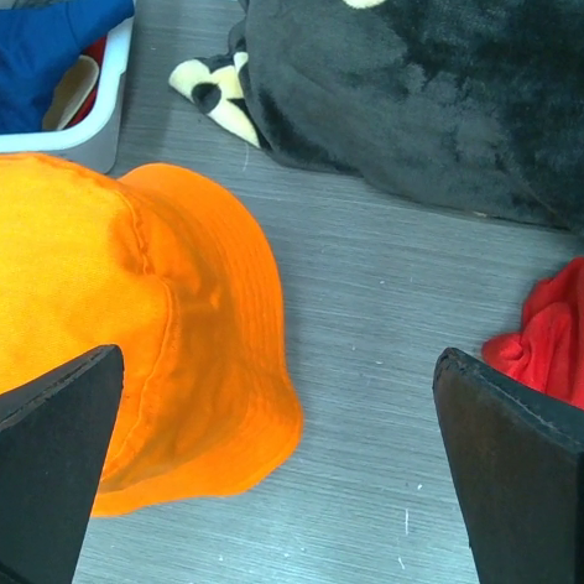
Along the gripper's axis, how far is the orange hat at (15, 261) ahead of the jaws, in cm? About 5.0 cm.
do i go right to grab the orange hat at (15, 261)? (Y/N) N
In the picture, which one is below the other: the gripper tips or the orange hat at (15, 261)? The gripper tips.
